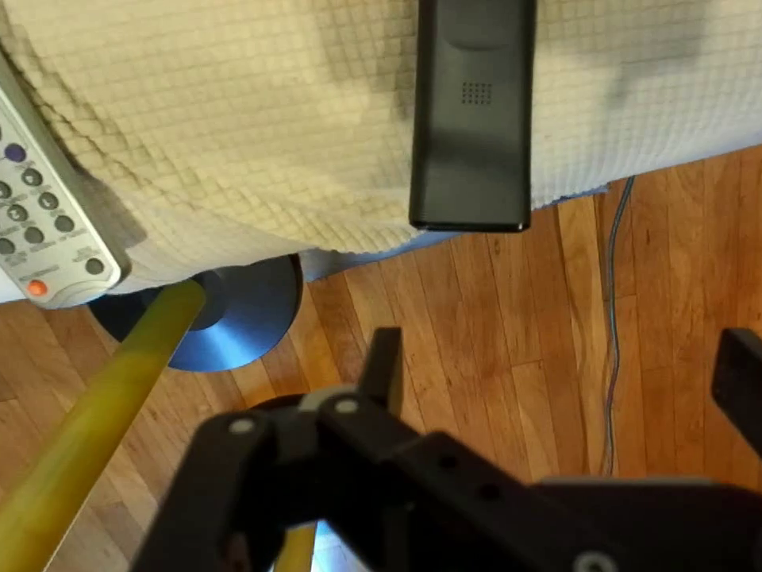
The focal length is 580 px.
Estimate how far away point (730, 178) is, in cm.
98.5
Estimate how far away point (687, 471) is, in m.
1.295
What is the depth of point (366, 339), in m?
1.052
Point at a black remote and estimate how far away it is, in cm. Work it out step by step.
Pixel: (474, 120)
Edges: (414, 114), (531, 117)
Span in pixels = √((531 - 414)² + (117 - 114)²) = 117 px
True span ≈ 4.8 cm
Distance = focal length × true span / span in pixels = 580 × 4.8 / 117 = 23.8 cm
